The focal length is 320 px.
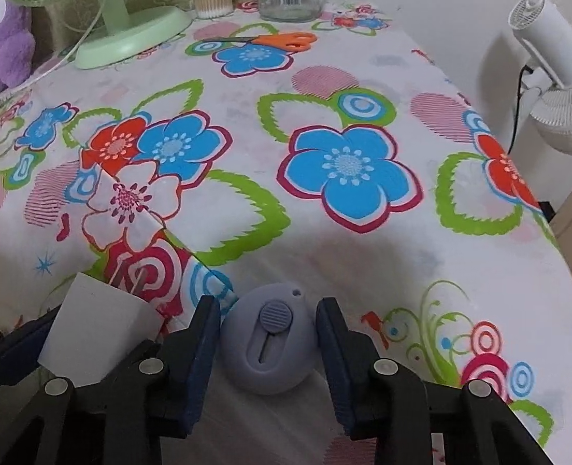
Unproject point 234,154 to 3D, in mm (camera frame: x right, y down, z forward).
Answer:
(-31, -47, 187)

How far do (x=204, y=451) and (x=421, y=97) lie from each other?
0.868ft

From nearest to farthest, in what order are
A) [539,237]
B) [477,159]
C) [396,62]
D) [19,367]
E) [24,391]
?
[19,367] → [24,391] → [539,237] → [477,159] → [396,62]

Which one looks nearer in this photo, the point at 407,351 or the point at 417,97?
the point at 407,351

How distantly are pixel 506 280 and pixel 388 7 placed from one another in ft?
1.649

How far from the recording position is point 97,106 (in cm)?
24.3

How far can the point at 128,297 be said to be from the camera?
4.33 inches

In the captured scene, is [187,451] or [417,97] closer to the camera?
[187,451]

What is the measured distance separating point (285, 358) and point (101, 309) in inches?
2.91

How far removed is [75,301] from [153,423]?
0.076 m

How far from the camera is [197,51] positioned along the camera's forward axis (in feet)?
0.947

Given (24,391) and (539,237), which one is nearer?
(24,391)

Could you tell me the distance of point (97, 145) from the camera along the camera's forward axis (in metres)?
0.205

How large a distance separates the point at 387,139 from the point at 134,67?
27.3 cm

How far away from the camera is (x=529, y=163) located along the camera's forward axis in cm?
75.0

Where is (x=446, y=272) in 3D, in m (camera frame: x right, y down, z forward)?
(0.076, 0.019, 0.137)

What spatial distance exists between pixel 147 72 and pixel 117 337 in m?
0.273

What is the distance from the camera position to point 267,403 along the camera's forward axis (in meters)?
0.110

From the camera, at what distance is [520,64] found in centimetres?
48.3

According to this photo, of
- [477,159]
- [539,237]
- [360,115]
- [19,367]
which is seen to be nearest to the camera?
[19,367]

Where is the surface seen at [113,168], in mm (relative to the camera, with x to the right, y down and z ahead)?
(-116, -43, 189)

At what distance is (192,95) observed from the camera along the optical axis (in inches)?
9.18

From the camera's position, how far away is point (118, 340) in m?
0.103
